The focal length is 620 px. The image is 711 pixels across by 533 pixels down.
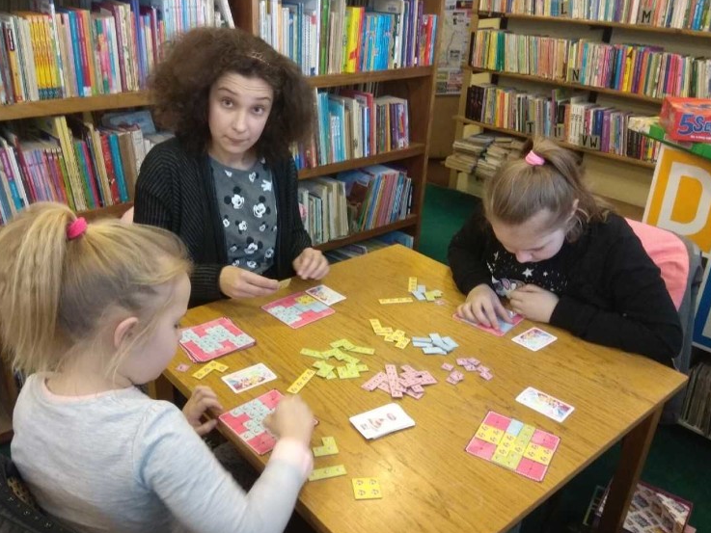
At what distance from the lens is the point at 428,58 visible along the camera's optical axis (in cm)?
339

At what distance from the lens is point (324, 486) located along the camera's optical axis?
1062mm

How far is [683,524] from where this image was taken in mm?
1946

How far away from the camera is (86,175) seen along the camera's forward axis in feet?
7.54

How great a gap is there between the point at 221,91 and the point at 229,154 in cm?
21

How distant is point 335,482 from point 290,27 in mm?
2220

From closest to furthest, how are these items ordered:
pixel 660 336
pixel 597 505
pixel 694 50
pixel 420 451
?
pixel 420 451
pixel 660 336
pixel 597 505
pixel 694 50

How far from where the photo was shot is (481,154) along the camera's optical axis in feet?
16.2

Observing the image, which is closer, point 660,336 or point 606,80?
point 660,336

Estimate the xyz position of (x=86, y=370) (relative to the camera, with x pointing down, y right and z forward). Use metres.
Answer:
(0.16, -0.42, 0.96)

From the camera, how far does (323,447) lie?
1147mm

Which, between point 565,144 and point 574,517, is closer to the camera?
point 574,517

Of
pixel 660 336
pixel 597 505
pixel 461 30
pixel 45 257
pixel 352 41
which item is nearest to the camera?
pixel 45 257

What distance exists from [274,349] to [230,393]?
0.19 m

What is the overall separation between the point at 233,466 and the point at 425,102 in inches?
101

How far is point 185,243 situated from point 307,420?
34.5 inches

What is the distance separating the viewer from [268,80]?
180cm

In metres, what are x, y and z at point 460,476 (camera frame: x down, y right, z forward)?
(0.38, 0.19, 1.11)

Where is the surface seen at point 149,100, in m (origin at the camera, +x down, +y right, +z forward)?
(-0.60, -0.75, 2.22)

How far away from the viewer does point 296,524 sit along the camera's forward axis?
1.33 m

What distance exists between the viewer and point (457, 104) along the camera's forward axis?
5772 mm

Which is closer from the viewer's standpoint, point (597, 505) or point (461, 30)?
point (597, 505)

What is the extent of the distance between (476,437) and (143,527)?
24.6 inches
